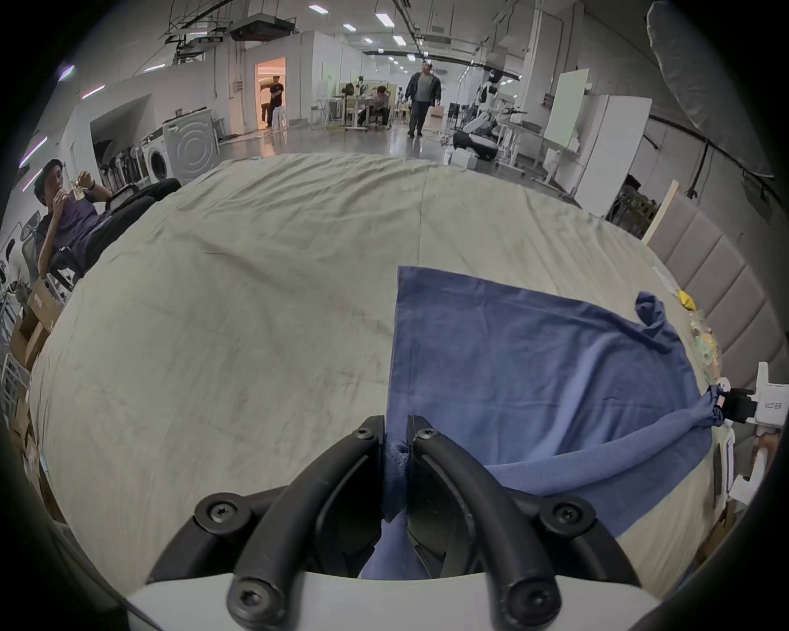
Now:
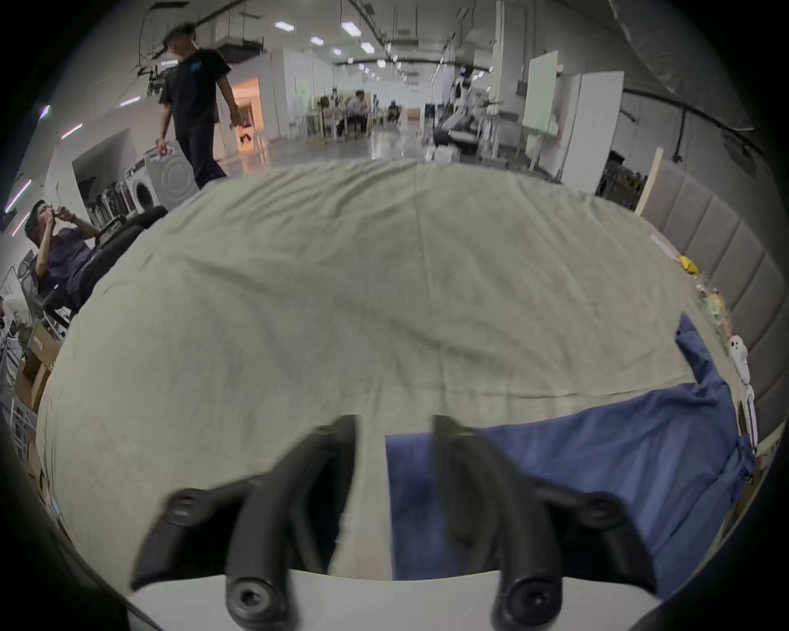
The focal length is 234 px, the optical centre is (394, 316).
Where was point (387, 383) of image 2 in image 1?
[366, 379]
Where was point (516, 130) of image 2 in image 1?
[537, 141]
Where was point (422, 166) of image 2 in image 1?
[434, 170]
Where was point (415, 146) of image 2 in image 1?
[434, 144]
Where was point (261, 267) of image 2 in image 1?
[266, 256]
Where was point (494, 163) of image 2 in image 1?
[509, 172]
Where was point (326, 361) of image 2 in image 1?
[316, 353]
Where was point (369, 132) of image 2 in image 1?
[390, 125]
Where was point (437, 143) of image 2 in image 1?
[455, 145]
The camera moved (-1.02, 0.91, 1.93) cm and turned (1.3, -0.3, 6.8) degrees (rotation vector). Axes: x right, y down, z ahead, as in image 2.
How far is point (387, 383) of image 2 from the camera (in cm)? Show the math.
In image 1: (366, 379)
Lens distortion: small
With the camera's turn undone = (366, 379) rotated by (-1.3, 0.3, -6.8) degrees = (375, 388)
Shift in x = 375 - 387 = -12 px
Pixels from centre = 375 - 394 = -19 px
Depth = (focal length * move right - pixels from centre * move ahead) / shift = (234 * (-1.02) - (-19) * 1.93) / (-12) = (-238.68 - (-36.67)) / (-12) = -202.01 / (-12) = 16.8 cm
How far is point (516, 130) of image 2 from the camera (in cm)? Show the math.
In image 1: (537, 141)
Lens distortion: too large to triangulate
Depth by eye: about 312.8 cm
